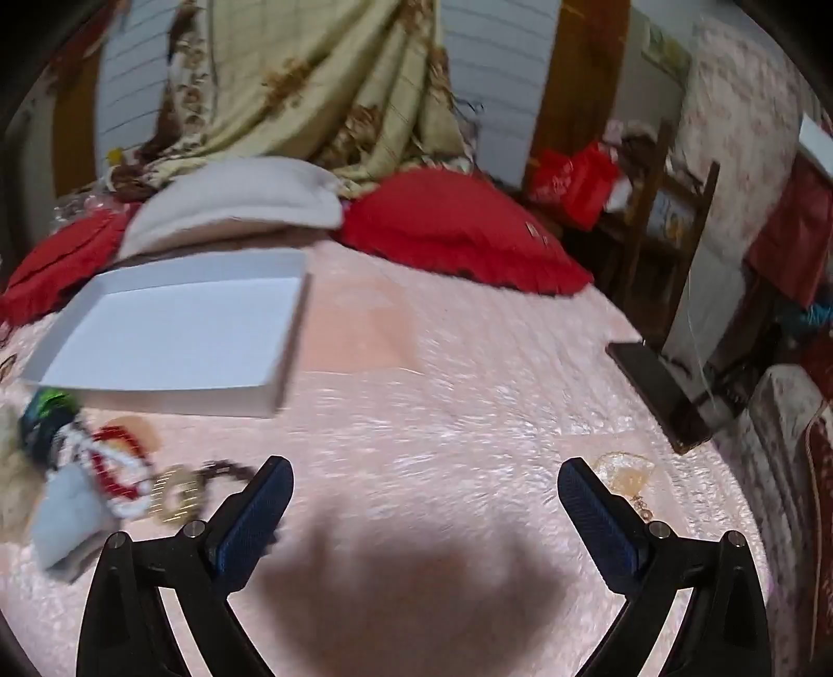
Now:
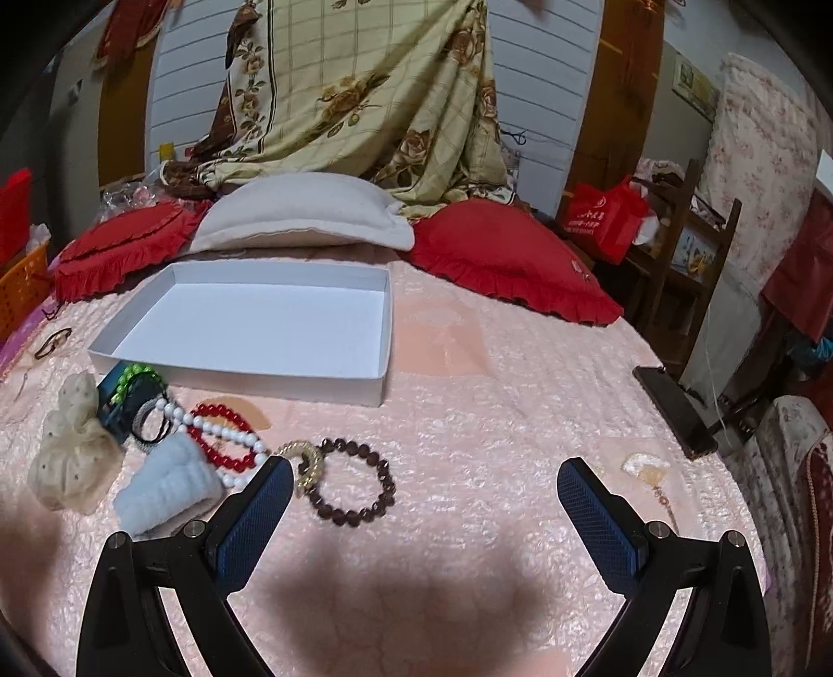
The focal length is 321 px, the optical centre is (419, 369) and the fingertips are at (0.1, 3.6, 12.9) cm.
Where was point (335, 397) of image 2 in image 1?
[228, 408]
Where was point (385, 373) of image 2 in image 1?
[274, 377]
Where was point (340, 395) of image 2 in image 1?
[232, 406]
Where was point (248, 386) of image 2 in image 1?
[147, 403]
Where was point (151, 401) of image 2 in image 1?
[64, 428]
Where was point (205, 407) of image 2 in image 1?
[105, 430]
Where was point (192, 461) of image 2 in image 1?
[82, 493]
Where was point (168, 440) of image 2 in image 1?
[65, 470]
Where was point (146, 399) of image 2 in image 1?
[59, 426]
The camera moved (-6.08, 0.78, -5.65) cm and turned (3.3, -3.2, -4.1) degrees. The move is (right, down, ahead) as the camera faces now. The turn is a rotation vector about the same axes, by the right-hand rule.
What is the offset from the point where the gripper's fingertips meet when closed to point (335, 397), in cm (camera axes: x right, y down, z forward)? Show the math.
Match in image 1: (228, 408)
Lens distortion: too large to triangulate
Depth ≈ 26.0 cm
Right of the camera = (x − centre x) × depth / focal length = (335 − 419) × 26.0 / 321 = -6.8 cm
Down from the camera = (y − centre y) × depth / focal length = (397 − 369) × 26.0 / 321 = 2.3 cm
From the fingertips = (right, down, depth) − fingertips = (-6.8, 2.3, 26.0) − (0.1, 3.6, 12.9) = (-6.9, -1.3, 13.1) cm
Between the fingers? no
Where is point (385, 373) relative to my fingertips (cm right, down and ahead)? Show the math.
Match in image 1: (274, 377)
Lens distortion: too large to triangulate
Depth ≈ 25.7 cm
Right of the camera = (x − centre x) × depth / focal length = (385 − 419) × 25.7 / 321 = -2.7 cm
Down from the camera = (y − centre y) × depth / focal length = (373 − 369) × 25.7 / 321 = 0.3 cm
From the fingertips = (right, down, depth) − fingertips = (-2.7, 0.3, 25.7) − (0.1, 3.6, 12.9) = (-2.8, -3.3, 12.8) cm
Between the fingers? no
